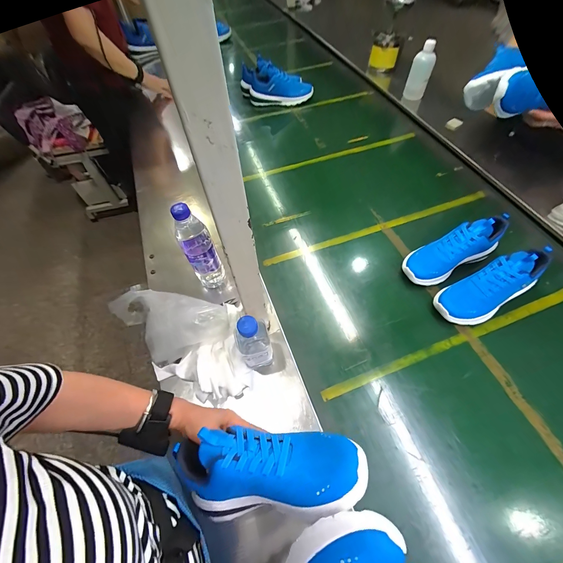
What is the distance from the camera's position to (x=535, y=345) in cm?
57.0

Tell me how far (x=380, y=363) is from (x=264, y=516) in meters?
0.35

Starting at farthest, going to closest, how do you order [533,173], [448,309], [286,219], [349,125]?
[349,125] → [533,173] → [286,219] → [448,309]

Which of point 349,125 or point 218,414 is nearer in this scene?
point 218,414

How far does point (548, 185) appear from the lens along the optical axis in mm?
870

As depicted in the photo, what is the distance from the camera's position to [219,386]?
1.663 feet

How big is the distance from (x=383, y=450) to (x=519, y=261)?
1.516 ft

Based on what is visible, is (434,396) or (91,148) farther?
(91,148)

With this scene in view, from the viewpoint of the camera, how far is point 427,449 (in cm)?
48.4

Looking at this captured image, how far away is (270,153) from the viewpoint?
3.185 feet

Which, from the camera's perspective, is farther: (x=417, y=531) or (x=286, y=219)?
(x=286, y=219)

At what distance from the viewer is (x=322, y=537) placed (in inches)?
11.14

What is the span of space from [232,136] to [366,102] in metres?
1.10

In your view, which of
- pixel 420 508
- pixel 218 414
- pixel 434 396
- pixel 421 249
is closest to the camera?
pixel 218 414

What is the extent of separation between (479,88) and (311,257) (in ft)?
1.88

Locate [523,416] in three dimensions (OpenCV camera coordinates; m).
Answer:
(0.452, 0.252, 0.508)

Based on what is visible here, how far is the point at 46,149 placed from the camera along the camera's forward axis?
4.326 feet

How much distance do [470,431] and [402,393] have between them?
123 mm

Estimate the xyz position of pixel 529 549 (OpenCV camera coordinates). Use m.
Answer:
(0.374, 0.403, 0.409)

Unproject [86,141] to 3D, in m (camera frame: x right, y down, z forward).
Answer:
(-0.920, -0.663, 1.285)

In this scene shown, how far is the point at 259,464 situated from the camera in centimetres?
32.3

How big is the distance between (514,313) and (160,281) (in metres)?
0.84

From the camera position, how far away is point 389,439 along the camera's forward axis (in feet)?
1.61
